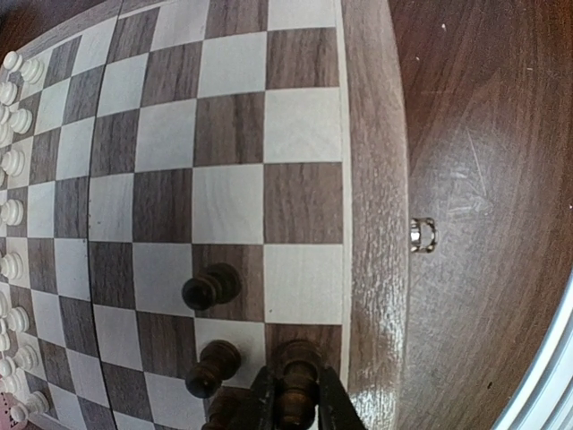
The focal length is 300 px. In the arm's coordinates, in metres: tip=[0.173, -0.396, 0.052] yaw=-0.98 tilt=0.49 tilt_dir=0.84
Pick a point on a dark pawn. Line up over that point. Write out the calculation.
Dark pawn: pixel (218, 366)
Going straight down, the gripper lands at: (297, 380)
Offset right in the image ≈ -0.029 m
Offset up in the image ≈ 0.002 m
Image right, in the arm's axes = (cos(yaw), sin(yaw)) = (cos(-0.98), sin(-0.98)) = (0.557, -0.830)
Image up, in the arm's axes = (-sin(yaw), cos(yaw)) = (0.830, 0.557)
Move = offset right * image right + offset up * image up = -0.029 * (0.557, -0.830) + 0.002 * (0.830, 0.557) = (-0.014, 0.025) m
Goal = tip + move = (0.173, -0.396) + (-0.014, 0.025) = (0.159, -0.371) m
Length of the move = sqrt((-0.014)^2 + 0.025^2) = 0.029 m
Lined up before the move (within 0.02 m)? 0.029 >= 0.02, so no
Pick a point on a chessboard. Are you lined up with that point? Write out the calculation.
Chessboard: pixel (183, 145)
Going straight down, the gripper lands at: (297, 380)
Offset right in the image ≈ -0.050 m
Offset up in the image ≈ 0.087 m
Image right, in the arm's axes = (cos(yaw), sin(yaw)) = (cos(-0.98), sin(-0.98)) = (0.557, -0.830)
Image up, in the arm's axes = (-sin(yaw), cos(yaw)) = (0.830, 0.557)
Move = offset right * image right + offset up * image up = -0.050 * (0.557, -0.830) + 0.087 * (0.830, 0.557) = (0.044, 0.090) m
Goal = tip + move = (0.173, -0.396) + (0.044, 0.090) = (0.217, -0.306) m
Length of the move = sqrt(0.044^2 + 0.090^2) = 0.100 m
Lined up (within 0.02 m)? 0.100 >= 0.02, so no
